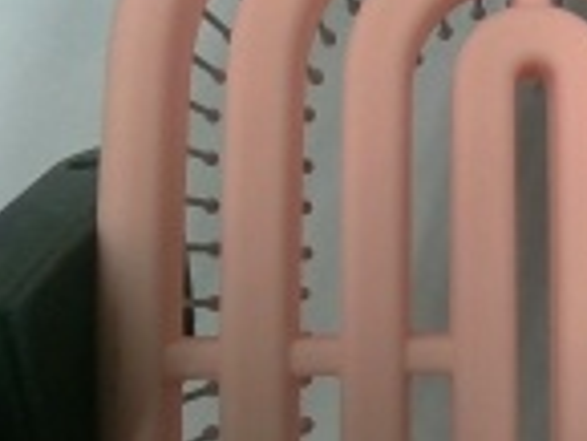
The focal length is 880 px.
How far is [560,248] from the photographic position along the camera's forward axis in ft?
0.22

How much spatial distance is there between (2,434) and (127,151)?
0.02 meters

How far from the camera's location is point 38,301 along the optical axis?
0.227 ft

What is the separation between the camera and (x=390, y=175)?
2.78 inches

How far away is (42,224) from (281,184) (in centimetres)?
2.2

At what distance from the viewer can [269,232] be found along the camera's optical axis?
0.07m

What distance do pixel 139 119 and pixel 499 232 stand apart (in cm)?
3.1

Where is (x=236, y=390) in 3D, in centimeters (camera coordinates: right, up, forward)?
(-0.4, -1.3, 7.1)

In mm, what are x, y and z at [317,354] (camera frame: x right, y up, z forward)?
(2, -11, 71)

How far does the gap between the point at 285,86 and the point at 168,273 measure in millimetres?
19

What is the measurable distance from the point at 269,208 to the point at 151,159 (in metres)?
0.01

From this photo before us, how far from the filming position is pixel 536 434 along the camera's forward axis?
13.3cm

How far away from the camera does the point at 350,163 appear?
7.2cm

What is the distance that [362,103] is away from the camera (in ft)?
0.24

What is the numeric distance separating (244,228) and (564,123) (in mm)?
27

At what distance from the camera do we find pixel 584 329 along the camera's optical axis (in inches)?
2.62

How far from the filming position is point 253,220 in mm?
72

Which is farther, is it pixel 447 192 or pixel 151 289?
pixel 447 192

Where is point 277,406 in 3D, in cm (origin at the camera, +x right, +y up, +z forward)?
(-0.1, -1.5, 7.1)

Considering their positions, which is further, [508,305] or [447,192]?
[447,192]
